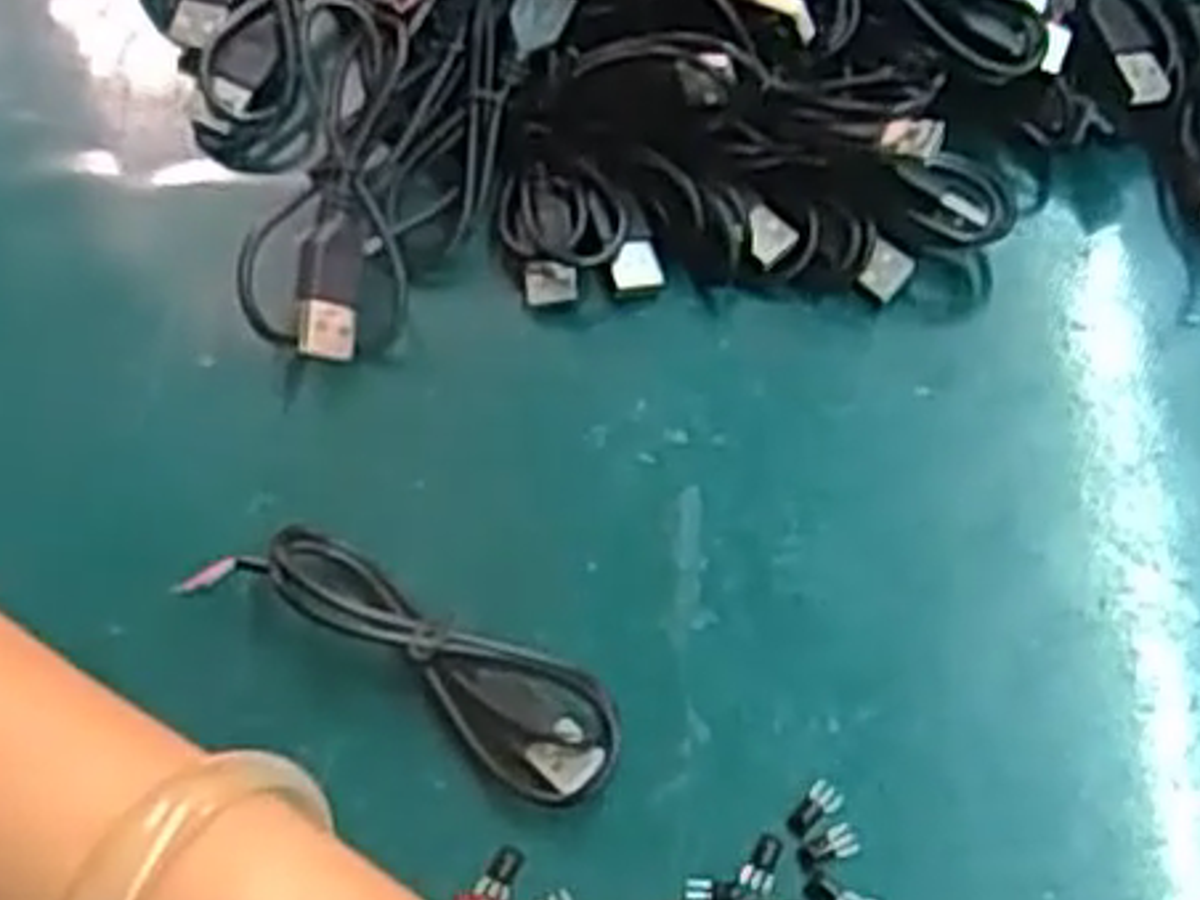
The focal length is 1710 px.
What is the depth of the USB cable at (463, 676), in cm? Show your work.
Opposite edges: (238, 554), (605, 785)
True size ≈ 9.2 cm
Size in the image = sqrt((605 - 238)^2 + (785 - 554)^2) = 434 px
Distance from the camera = focal length * true size / size in the image = 1710 * 9.2 / 434 = 36.2 cm
